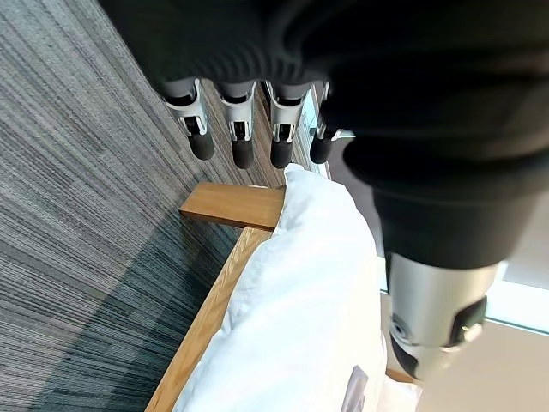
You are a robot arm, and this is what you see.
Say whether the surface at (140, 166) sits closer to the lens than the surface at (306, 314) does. No.
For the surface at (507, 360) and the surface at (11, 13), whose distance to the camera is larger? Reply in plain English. The more distant is the surface at (507, 360).
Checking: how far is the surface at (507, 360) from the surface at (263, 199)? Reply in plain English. It comes to 67.7 inches.
